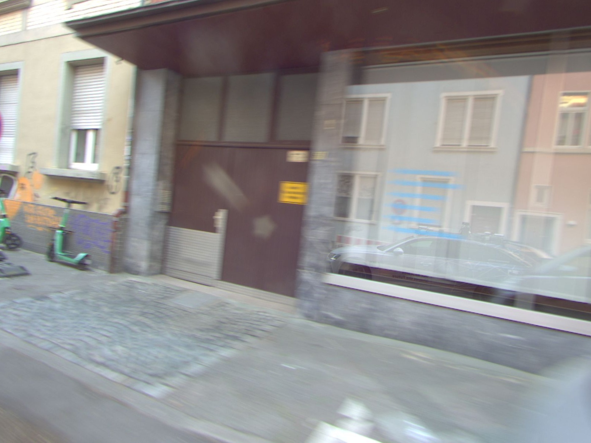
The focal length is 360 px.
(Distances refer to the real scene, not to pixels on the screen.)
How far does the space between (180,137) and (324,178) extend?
126 inches

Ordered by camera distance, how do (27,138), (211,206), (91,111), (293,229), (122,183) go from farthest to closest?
(27,138) > (91,111) > (122,183) > (211,206) > (293,229)

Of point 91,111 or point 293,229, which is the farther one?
point 91,111

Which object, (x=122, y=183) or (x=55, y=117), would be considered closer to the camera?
(x=122, y=183)

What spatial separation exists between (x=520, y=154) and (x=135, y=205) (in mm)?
5812

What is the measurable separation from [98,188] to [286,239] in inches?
153

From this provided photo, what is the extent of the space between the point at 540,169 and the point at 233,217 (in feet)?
13.7

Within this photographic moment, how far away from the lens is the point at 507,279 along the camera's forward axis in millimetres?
4167

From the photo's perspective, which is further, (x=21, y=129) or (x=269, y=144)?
(x=21, y=129)

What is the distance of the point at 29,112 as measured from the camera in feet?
26.2

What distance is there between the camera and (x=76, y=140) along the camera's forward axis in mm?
7722

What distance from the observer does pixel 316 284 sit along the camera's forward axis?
4.68 m

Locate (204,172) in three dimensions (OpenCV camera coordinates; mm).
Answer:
(-1518, -782, 6125)

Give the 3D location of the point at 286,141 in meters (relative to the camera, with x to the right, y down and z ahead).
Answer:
(-0.13, -1.13, 5.42)

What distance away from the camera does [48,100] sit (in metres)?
7.71

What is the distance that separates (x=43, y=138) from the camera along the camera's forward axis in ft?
25.4

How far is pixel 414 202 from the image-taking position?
470 cm

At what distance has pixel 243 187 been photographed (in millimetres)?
5728

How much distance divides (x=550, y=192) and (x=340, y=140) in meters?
2.44

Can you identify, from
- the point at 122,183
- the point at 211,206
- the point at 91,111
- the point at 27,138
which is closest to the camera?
the point at 211,206

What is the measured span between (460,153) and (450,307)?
181cm

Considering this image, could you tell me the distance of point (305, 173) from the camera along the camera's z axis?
17.2 ft

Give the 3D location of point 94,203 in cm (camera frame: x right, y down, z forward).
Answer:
(-374, -33, 692)
